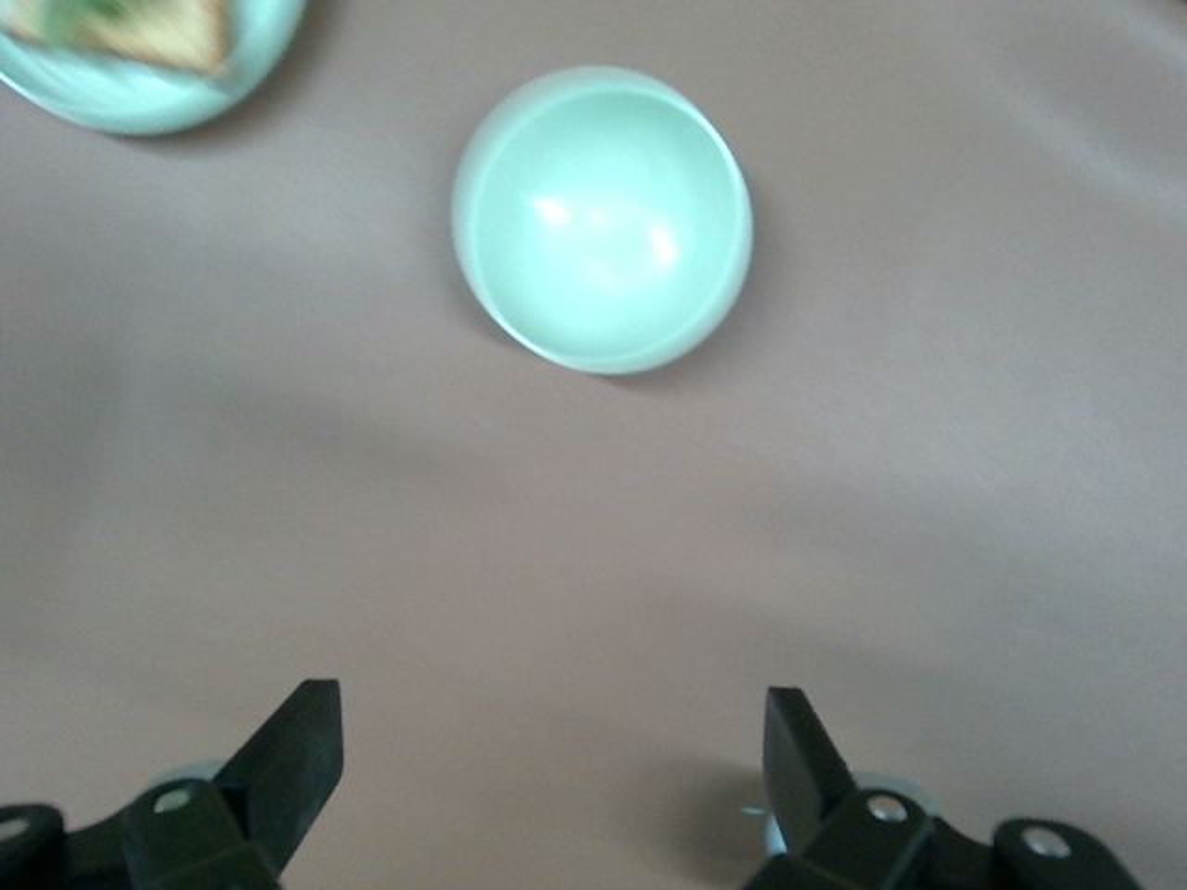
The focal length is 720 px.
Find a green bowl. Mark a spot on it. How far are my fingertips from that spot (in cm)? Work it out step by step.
Where the fingertips would meet: at (554, 724), depth ≈ 16.4 cm
Green bowl: at (603, 219), depth ≈ 37.9 cm
Forward = object depth - fingertip depth = 37.9 - 16.4 = 21.5 cm
Right of the fingertips ≈ 1.3 cm
Down from the fingertips ≈ -18.5 cm
Total distance = sqrt(forward^2 + right^2 + down^2) = sqrt(21.5^2 + 1.3^2 + (-18.5)^2) = 28.4 cm
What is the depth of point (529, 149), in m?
0.354
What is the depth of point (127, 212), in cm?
40.0
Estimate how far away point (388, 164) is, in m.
0.392
